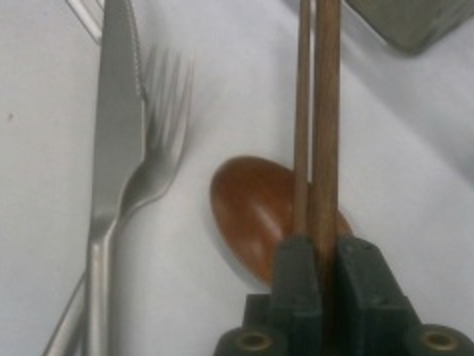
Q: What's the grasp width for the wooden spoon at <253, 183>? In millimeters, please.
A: 28
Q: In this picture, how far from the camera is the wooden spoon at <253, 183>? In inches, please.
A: 6.4
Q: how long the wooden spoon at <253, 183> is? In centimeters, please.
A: 4.4
